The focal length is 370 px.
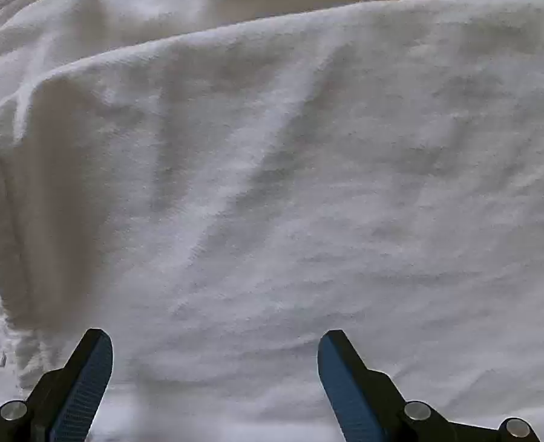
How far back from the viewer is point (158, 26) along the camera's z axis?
0.139 meters

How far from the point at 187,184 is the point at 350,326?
0.089m

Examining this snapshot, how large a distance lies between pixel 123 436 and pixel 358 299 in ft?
0.437

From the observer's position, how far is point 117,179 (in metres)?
0.147

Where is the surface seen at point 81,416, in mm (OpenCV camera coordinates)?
(-48, 52, 79)

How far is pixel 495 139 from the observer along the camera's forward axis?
12.8 cm

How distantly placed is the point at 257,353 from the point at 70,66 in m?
0.151

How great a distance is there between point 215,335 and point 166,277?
0.034 metres

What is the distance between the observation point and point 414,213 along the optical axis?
0.459ft

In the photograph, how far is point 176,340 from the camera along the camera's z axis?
0.522 feet

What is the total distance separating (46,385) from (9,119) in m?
0.107

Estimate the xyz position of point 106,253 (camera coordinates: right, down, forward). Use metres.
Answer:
(-0.073, 0.014, 0.154)

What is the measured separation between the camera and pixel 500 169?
130mm

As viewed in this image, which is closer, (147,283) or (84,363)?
(84,363)

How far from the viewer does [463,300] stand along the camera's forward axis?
0.142 metres

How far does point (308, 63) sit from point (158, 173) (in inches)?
2.93

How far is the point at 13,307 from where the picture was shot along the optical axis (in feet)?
0.458

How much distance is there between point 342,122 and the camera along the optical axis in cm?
13.6

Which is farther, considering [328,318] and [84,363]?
[328,318]

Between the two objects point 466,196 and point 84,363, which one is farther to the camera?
point 466,196

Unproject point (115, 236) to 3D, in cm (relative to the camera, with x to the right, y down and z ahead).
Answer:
(-6.8, 0.6, 15.3)
